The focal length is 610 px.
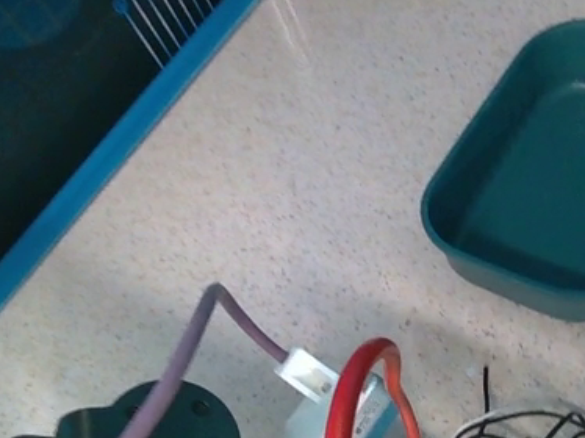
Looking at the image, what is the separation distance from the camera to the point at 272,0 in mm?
795

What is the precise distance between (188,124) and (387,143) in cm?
24.3

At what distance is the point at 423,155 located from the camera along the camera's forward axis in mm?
562

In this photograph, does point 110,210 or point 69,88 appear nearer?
point 110,210

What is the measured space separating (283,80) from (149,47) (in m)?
0.197

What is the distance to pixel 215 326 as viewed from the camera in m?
0.535

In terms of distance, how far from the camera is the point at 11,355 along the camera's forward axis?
601 mm

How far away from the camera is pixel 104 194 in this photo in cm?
69.2

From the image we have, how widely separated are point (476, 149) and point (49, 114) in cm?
47.4

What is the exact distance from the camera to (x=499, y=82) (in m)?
0.488

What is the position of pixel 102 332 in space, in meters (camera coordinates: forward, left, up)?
(0.577, 0.178, -0.107)

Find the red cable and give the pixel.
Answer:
(366,365)

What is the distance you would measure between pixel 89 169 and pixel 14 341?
0.745 feet

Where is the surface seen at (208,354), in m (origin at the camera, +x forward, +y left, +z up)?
(0.520, 0.071, -0.116)

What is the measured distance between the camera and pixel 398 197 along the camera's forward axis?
545 mm

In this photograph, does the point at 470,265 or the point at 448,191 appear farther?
the point at 448,191

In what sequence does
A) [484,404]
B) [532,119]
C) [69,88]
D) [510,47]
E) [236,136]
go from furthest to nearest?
1. [69,88]
2. [236,136]
3. [510,47]
4. [532,119]
5. [484,404]

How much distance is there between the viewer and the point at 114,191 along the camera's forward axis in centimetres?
68.9
